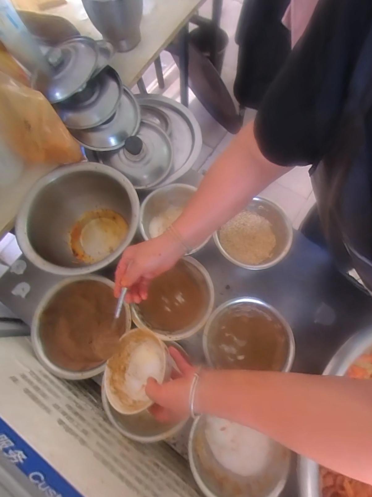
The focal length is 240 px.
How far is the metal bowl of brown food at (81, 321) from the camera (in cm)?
57.0
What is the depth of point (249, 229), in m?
0.574
